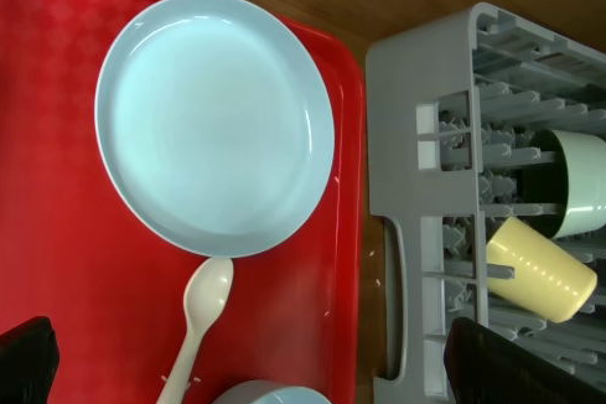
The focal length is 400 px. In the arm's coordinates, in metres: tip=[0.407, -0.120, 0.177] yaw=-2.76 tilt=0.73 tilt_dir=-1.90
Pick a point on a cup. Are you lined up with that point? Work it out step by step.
Cup: pixel (574, 182)
Going straight down, the gripper lands at: (105, 265)
Error right in the picture ≈ 0.389 m
Error up in the picture ≈ 0.069 m
Picture right, in the arm's axes = (cos(yaw), sin(yaw)) = (cos(-2.76), sin(-2.76)) = (-0.928, -0.372)
Picture up, in the arm's axes = (-sin(yaw), cos(yaw)) = (0.372, -0.928)
Move = error right * picture right + error up * picture up = 0.389 * (-0.928, -0.372) + 0.069 * (0.372, -0.928) = (-0.335, -0.209) m
New position = tip + move = (0.407, -0.120) + (-0.335, -0.209) = (0.072, -0.329) m
Length of the move = sqrt((-0.335)^2 + (-0.209)^2) = 0.395 m
Lined up (within 0.02 m)? 0.395 >= 0.02, so no
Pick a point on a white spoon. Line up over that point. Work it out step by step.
White spoon: pixel (202, 300)
Going straight down, the gripper lands at: (105, 265)
Error right in the picture ≈ 0.063 m
Error up in the picture ≈ -0.025 m
Picture right, in the arm's axes = (cos(yaw), sin(yaw)) = (cos(-2.76), sin(-2.76)) = (-0.928, -0.372)
Picture up, in the arm's axes = (-sin(yaw), cos(yaw)) = (0.372, -0.928)
Move = error right * picture right + error up * picture up = 0.063 * (-0.928, -0.372) + (-0.025) * (0.372, -0.928) = (-0.068, 0.000) m
New position = tip + move = (0.407, -0.120) + (-0.068, 0.000) = (0.339, -0.120) m
Length of the move = sqrt((-0.068)^2 + 0.000^2) = 0.068 m
Already lined up (within 0.02 m)? 0.068 >= 0.02, so no
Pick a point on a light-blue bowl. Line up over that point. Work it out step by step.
Light-blue bowl: pixel (213, 120)
Going straight down, the gripper lands at: (105, 265)
Error right in the picture ≈ 0.071 m
Error up in the picture ≈ 0.103 m
Picture right, in the arm's axes = (cos(yaw), sin(yaw)) = (cos(-2.76), sin(-2.76)) = (-0.928, -0.372)
Picture up, in the arm's axes = (-sin(yaw), cos(yaw)) = (0.372, -0.928)
Move = error right * picture right + error up * picture up = 0.071 * (-0.928, -0.372) + 0.103 * (0.372, -0.928) = (-0.028, -0.122) m
New position = tip + move = (0.407, -0.120) + (-0.028, -0.122) = (0.379, -0.242) m
Length of the move = sqrt((-0.028)^2 + (-0.122)^2) = 0.125 m
Already lined up (within 0.02 m)? 0.125 >= 0.02, so no
